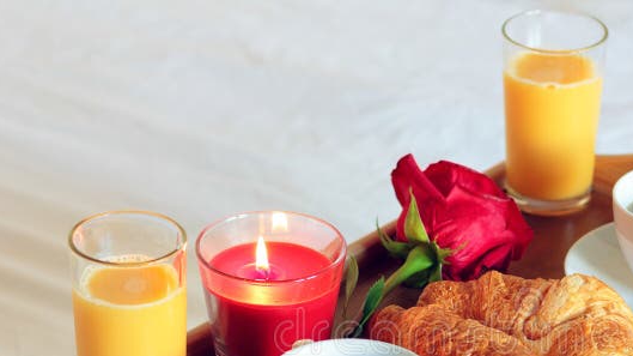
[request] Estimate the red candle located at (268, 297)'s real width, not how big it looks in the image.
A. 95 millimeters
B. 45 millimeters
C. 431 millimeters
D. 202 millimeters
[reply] A
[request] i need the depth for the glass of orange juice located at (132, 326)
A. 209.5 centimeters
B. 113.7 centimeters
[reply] B
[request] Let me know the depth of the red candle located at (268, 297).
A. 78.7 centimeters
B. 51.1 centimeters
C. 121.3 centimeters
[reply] C
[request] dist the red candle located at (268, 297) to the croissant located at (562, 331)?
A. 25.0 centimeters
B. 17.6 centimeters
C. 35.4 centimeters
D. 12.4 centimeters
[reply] B
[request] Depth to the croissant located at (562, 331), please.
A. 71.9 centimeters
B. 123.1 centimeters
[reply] B
